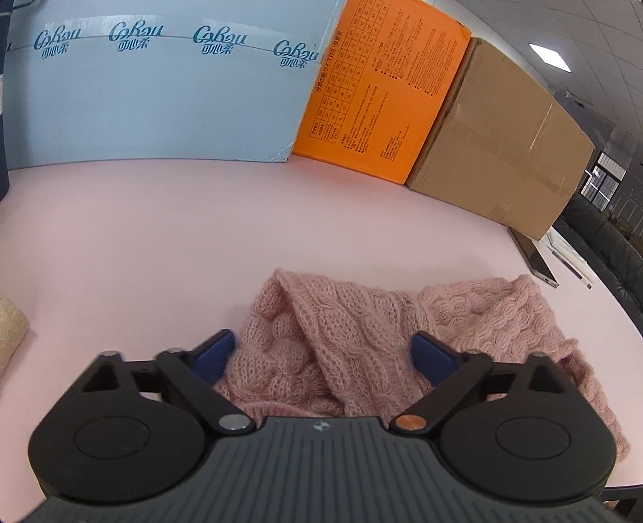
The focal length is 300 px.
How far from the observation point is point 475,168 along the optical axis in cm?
44.3

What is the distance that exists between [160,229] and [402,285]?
205mm

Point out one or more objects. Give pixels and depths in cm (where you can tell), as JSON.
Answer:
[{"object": "light blue box", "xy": [161, 89], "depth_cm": 23.4}, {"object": "crumpled pink cable-knit sweater", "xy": [362, 322]}, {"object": "pale pink table", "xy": [201, 225], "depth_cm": 22.6}, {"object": "brown carton", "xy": [498, 149], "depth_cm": 42.1}, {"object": "orange box", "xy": [378, 89], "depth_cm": 36.3}]

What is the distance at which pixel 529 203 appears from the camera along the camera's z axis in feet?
1.65

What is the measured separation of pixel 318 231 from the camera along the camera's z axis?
27.6 centimetres

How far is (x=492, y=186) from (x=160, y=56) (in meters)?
0.54

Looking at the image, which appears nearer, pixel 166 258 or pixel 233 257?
pixel 166 258

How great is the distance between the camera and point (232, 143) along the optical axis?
320mm

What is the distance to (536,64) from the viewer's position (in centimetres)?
339.4

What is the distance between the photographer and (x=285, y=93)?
11.95 inches

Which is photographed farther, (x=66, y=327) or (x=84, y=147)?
(x=84, y=147)

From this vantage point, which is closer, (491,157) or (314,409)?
(314,409)

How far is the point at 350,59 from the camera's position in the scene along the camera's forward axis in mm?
333

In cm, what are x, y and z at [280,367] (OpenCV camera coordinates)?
(-2.0, 4.9, 13.4)

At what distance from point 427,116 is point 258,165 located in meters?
0.26

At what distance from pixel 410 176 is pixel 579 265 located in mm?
591

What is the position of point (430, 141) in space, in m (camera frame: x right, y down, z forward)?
(0.166, -0.187, 0.413)

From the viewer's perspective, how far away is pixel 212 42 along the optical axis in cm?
22.4
